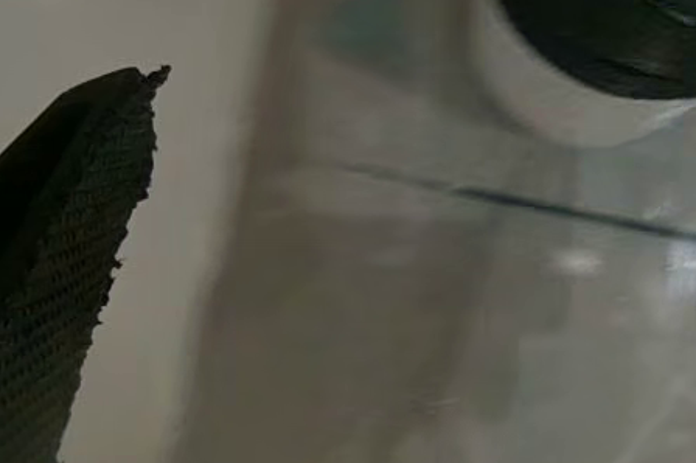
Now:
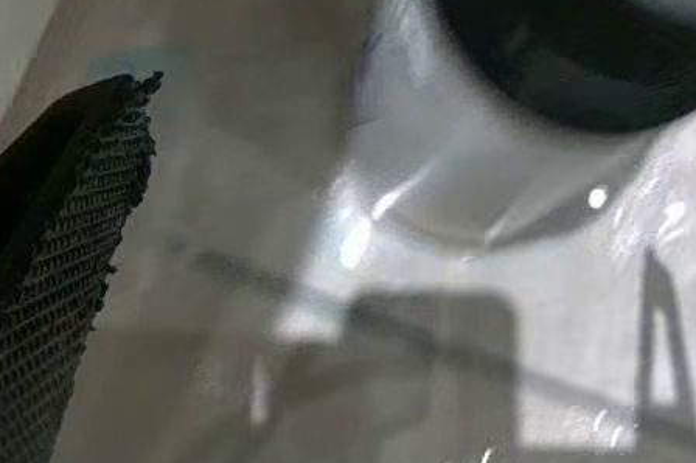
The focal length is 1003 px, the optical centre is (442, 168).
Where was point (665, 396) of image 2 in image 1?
out of view
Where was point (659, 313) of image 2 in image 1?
out of view
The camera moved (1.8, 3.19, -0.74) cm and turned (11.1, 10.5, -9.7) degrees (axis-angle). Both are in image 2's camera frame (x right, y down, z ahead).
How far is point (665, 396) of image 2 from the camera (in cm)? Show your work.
Match in image 1: out of view, so can't triangulate
Depth by eye ≈ 27.9 cm
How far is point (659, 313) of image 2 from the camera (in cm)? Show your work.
Match in image 1: out of view, so can't triangulate
Depth by eye ≈ 28.4 cm
